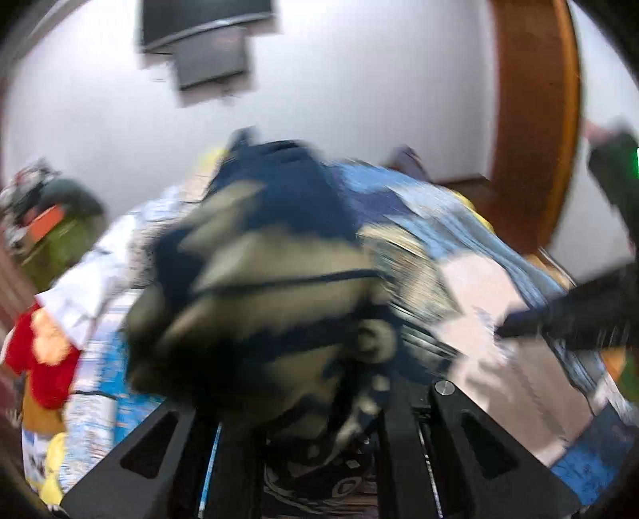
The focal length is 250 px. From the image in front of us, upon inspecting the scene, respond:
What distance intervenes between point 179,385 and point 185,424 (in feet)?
0.038

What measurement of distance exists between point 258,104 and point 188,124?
407 millimetres

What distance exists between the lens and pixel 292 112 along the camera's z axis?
1.212 metres

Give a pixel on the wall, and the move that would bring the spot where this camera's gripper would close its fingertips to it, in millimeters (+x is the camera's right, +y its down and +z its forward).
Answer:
(306, 73), offset (-74, -1058, 960)

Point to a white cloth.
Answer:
(86, 296)

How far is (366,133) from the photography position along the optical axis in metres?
1.411

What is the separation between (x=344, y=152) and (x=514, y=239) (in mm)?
1262

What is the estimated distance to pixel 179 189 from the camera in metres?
0.590

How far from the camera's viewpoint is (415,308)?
27.7cm

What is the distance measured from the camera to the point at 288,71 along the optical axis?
1058mm

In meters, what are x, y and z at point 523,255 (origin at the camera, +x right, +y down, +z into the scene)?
(1.224, -0.011, 1.098)

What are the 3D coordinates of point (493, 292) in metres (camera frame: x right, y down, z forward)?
(0.228, 0.047, 0.262)

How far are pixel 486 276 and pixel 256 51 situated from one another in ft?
4.651

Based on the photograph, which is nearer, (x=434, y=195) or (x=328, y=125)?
(x=434, y=195)

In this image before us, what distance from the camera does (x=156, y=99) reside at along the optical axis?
0.899m

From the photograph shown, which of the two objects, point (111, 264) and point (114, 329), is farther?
point (111, 264)

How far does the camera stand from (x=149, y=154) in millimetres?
1059

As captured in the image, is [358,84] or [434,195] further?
[358,84]

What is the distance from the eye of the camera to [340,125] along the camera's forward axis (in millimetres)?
1333
